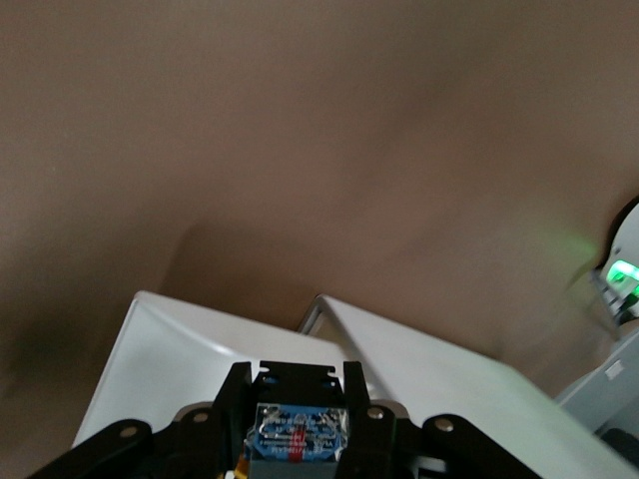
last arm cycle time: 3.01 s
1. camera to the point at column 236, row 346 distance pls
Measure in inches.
10.6 in
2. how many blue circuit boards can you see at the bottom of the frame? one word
One
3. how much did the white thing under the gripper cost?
The photo doesn't show what it cost, so I can't tell.
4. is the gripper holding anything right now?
No, I don't see anything held in the gripper.
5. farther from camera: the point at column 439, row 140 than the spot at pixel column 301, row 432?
Yes
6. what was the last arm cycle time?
3.01 s
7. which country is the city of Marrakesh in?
Morocco
